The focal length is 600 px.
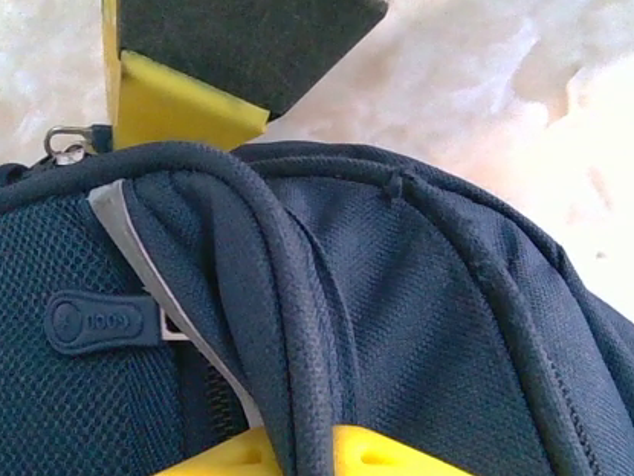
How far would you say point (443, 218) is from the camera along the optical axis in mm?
122

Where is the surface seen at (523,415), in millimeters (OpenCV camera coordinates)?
(35, 30, 102)

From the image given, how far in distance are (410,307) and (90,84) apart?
27.5 centimetres

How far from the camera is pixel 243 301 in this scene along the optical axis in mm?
92

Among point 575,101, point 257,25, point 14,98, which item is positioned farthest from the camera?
point 14,98

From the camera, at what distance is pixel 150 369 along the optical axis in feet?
0.376

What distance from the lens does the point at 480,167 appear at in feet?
0.835

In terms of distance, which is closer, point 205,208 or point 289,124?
point 205,208

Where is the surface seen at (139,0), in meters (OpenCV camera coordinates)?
(-0.033, -0.045, 0.113)

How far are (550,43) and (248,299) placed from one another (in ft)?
0.785

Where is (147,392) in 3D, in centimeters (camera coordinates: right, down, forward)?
(-3.2, 2.9, 11.3)

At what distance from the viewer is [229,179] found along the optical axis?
4.03 inches

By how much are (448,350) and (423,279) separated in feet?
0.049

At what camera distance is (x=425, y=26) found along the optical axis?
11.62 inches

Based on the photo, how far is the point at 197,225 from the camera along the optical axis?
0.358ft

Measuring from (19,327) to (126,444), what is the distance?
3.4 cm

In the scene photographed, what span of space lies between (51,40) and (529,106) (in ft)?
0.898

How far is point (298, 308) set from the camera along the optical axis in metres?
0.083

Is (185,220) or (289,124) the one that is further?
(289,124)

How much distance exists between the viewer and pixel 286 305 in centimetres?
8.4

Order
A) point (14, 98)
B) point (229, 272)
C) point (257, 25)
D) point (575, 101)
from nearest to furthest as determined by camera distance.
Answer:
1. point (229, 272)
2. point (257, 25)
3. point (575, 101)
4. point (14, 98)

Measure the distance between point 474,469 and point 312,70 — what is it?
85 millimetres
